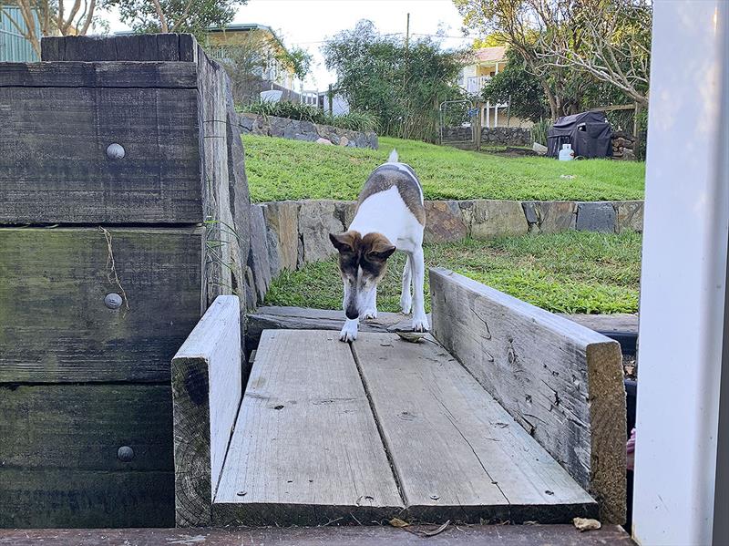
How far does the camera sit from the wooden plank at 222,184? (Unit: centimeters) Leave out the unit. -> 146
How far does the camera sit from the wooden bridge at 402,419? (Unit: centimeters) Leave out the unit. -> 131
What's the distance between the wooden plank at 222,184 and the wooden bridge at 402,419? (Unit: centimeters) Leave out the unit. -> 41
